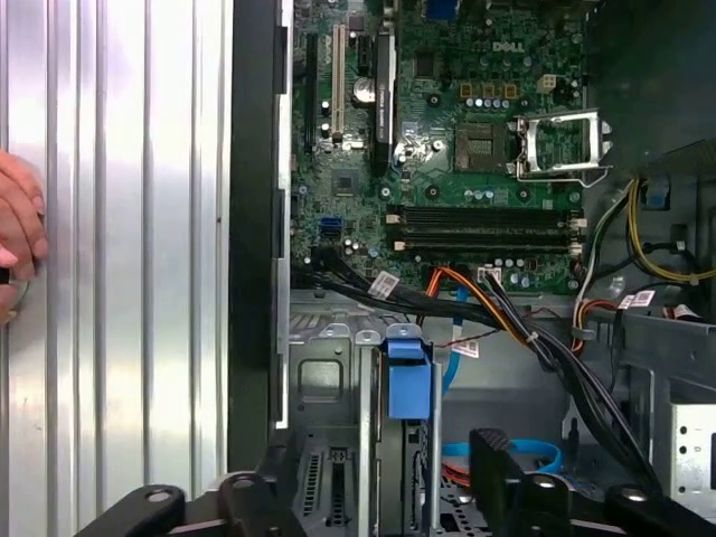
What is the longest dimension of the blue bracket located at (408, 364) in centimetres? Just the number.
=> 4.0
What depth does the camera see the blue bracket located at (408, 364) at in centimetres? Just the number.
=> 22.2
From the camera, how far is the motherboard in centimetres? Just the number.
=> 36.0
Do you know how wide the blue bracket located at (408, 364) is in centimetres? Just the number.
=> 2.1
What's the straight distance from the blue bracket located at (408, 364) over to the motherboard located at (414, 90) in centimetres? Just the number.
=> 23.9
